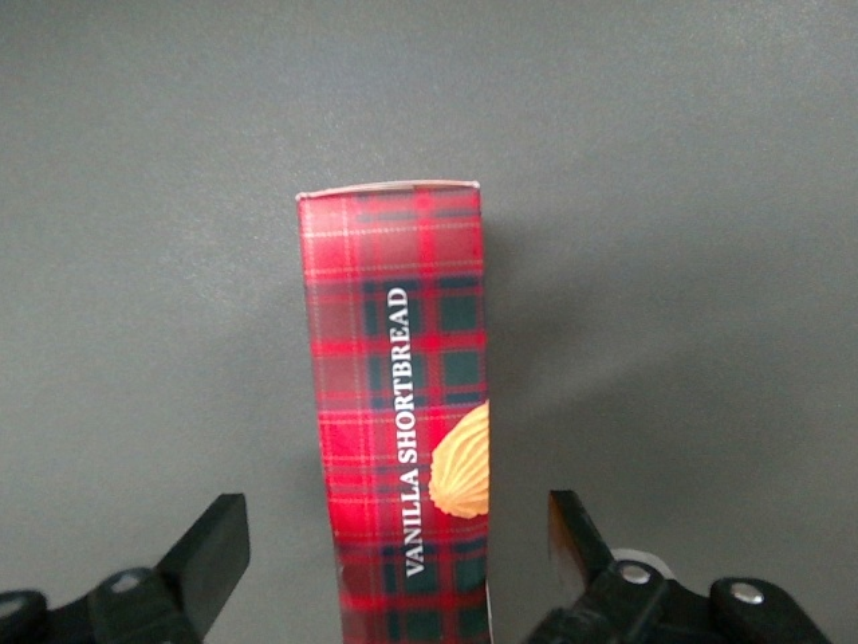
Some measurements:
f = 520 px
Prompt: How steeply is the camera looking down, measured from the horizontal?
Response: About 83°

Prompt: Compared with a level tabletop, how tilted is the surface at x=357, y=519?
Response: About 3°

